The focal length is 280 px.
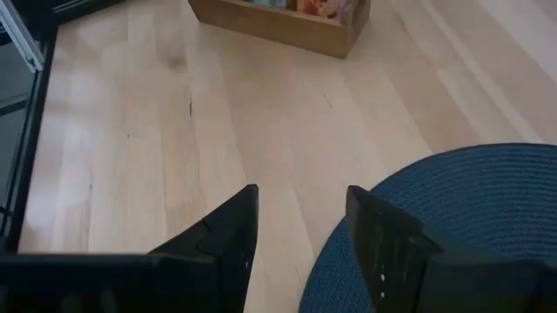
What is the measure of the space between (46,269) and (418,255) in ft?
0.219

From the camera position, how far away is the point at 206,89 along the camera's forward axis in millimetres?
369

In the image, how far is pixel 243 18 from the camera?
37.7 centimetres

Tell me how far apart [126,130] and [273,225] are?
0.235 m

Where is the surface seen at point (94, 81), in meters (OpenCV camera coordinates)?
(-0.275, -0.114, 0.421)

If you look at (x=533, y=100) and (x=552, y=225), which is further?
(x=533, y=100)

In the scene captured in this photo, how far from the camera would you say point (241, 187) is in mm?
300

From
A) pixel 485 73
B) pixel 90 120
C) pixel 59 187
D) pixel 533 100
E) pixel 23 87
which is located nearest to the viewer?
pixel 533 100

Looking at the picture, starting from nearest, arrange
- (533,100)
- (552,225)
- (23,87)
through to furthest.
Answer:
1. (552,225)
2. (533,100)
3. (23,87)

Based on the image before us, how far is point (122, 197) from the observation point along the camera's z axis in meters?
0.323

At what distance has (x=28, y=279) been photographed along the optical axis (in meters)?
0.035

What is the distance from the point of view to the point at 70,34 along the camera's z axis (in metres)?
0.488

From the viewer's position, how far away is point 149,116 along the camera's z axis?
0.368m

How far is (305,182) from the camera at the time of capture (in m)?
0.288

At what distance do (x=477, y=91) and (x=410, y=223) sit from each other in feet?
0.959

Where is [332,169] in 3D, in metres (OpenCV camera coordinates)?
(0.056, 0.013, 0.288)

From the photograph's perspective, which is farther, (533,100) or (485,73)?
(485,73)

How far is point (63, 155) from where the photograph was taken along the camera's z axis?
1.213 feet

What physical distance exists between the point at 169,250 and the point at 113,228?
29.8 cm

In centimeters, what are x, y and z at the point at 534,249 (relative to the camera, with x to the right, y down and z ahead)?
(20.6, 7.4, 22.4)

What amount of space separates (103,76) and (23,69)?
16.4 centimetres

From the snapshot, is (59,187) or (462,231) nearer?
(462,231)

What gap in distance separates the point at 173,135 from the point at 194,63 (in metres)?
0.116
